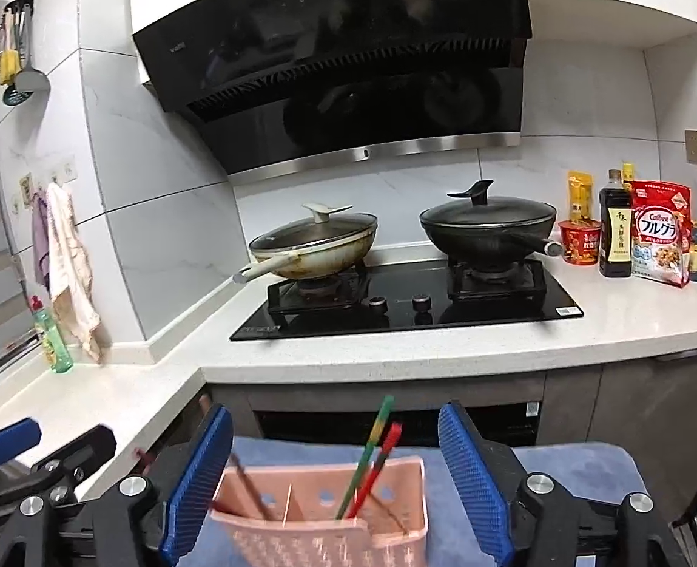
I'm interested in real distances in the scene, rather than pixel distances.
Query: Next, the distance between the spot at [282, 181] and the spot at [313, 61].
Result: 0.492 metres.
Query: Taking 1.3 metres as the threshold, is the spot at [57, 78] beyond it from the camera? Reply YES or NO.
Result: NO.
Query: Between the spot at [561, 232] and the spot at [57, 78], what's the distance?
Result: 1.363 metres.
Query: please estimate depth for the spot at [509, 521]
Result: 0.065 metres.
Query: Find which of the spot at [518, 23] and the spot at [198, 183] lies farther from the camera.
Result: The spot at [198, 183].
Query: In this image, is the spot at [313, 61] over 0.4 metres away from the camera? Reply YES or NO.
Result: YES.
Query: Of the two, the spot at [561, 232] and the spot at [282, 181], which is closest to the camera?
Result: The spot at [561, 232].
